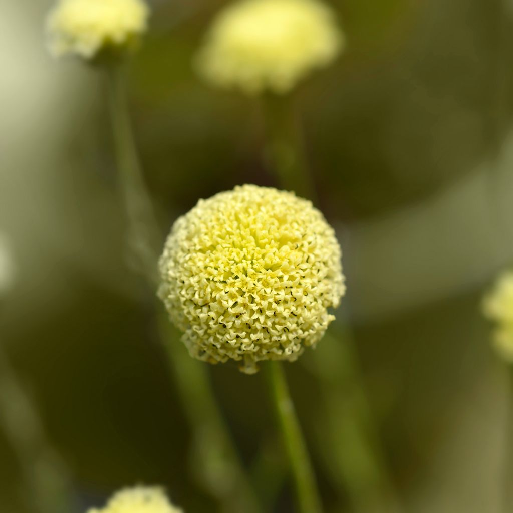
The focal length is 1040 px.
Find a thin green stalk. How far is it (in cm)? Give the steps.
Pixel: (133, 182)
Opposite edges: (111, 65), (151, 282)
Size in pixels = sqrt((151 - 111)^2 + (282 - 65)^2) = 221 px
True size: about 2.1 cm
Depth = focal length * true size / size in pixels = 1040 * 2.1 / 221 = 9.9 cm
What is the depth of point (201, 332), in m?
0.077
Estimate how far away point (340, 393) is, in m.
0.119
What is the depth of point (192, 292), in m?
0.077
